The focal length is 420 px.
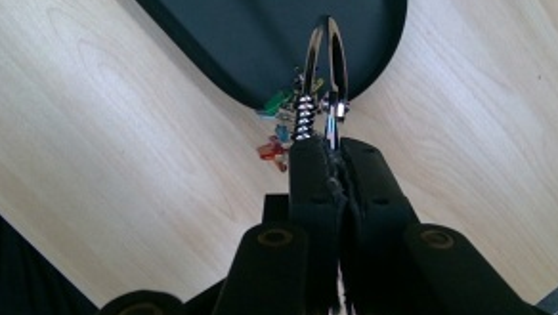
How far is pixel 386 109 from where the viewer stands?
319mm

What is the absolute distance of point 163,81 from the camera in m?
0.31

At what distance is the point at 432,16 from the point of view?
1.007ft

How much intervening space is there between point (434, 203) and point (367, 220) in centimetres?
27.8

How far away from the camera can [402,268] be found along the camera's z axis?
7.3cm

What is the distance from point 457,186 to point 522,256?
8.7 cm

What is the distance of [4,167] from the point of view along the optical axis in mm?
326

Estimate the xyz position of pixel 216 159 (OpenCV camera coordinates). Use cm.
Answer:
(-4.8, 0.2, 32.5)

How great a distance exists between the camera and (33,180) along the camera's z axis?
0.33m

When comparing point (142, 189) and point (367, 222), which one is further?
point (142, 189)

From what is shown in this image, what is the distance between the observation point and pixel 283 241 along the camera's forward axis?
7.3 cm

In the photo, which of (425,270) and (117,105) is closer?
(425,270)

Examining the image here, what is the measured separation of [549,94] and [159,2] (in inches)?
12.06

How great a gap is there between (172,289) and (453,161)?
25.0 cm

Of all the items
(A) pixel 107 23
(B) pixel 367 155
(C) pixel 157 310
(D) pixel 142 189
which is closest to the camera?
(C) pixel 157 310

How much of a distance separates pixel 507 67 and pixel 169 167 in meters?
0.27

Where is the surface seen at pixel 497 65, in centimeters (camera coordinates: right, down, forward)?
(17.0, -7.1, 31.3)

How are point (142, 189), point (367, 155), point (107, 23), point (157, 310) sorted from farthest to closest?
point (142, 189)
point (107, 23)
point (367, 155)
point (157, 310)

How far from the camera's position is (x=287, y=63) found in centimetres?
30.9

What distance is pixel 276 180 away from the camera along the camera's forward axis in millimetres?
328

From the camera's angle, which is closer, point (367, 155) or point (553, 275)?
point (367, 155)

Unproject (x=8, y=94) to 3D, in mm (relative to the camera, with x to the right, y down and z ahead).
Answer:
(-200, -47, 316)

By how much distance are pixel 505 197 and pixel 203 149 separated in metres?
0.25
